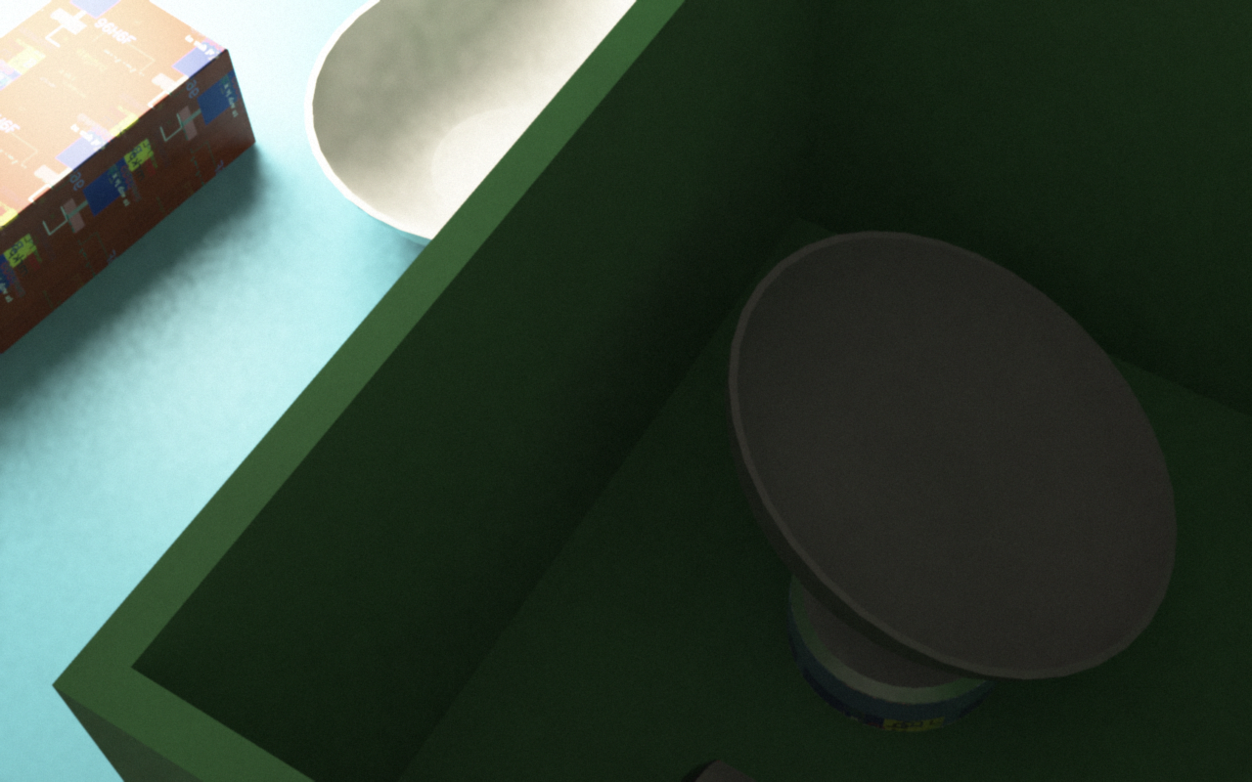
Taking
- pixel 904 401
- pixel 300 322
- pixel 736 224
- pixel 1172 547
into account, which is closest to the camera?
pixel 1172 547

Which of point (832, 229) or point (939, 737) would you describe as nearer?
point (939, 737)

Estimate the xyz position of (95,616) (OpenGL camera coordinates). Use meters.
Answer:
(-0.209, -0.089, -0.660)

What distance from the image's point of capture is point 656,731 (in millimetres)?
625

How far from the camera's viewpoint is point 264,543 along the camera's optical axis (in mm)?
441

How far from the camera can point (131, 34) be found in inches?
29.58

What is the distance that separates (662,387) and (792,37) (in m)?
0.151

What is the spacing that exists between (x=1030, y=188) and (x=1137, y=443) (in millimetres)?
112

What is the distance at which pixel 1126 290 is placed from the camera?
681mm

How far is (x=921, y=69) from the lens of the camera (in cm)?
65.0

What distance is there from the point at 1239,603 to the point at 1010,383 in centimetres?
12.3

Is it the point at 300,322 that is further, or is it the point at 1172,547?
the point at 300,322

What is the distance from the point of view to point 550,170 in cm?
49.8

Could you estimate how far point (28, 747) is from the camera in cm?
63.0

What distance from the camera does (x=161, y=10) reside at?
0.760 meters

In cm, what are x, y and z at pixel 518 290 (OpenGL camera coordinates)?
(-3.3, 3.1, -51.6)

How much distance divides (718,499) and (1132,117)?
0.217 meters
